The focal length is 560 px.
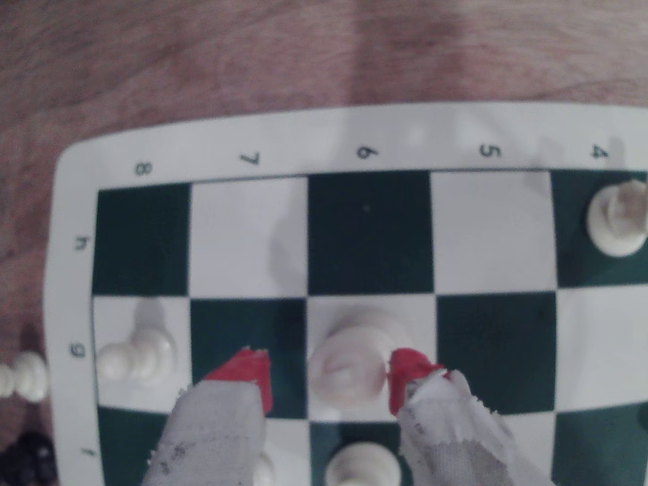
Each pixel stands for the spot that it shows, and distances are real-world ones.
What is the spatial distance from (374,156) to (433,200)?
0.88 inches

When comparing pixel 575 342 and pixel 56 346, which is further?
pixel 56 346

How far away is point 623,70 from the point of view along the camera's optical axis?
0.160 metres

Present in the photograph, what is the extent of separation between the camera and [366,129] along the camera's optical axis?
16.9 centimetres

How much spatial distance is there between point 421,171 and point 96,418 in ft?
0.448

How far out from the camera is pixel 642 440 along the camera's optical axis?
0.142 meters

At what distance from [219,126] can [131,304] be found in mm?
65

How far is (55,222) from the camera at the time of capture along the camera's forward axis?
18.2 centimetres

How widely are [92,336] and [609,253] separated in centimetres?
17.1

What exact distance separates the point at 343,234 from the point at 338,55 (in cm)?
6.1

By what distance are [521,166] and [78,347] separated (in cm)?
15.9

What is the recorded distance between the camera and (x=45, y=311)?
0.177 meters

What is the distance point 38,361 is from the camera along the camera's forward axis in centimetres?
17.4

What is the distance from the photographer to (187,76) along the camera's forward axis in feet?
0.598

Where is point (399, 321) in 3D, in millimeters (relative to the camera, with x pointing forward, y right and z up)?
(159, 22, -23)

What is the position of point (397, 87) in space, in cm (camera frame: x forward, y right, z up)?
(17.0, 2.3, 5.0)

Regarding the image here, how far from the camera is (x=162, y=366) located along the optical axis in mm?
162

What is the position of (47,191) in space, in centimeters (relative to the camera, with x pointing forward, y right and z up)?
(18.5, -10.4, 2.0)

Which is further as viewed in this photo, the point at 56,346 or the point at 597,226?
the point at 56,346

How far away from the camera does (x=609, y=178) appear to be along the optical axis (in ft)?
0.510
